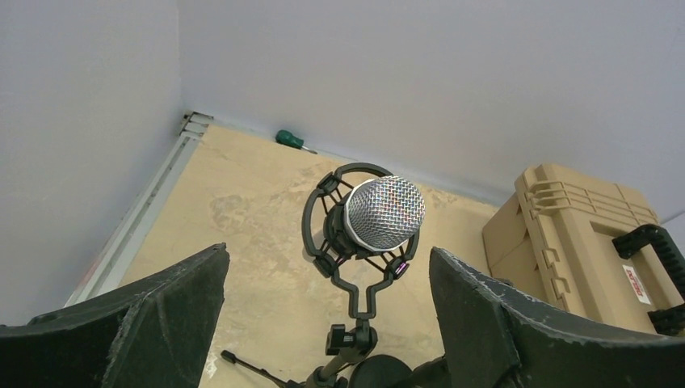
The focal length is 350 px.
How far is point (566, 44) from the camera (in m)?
0.570
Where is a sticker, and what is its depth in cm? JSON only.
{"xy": [640, 293], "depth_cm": 48.4}
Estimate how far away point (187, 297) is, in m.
0.107
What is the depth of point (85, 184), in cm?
45.8
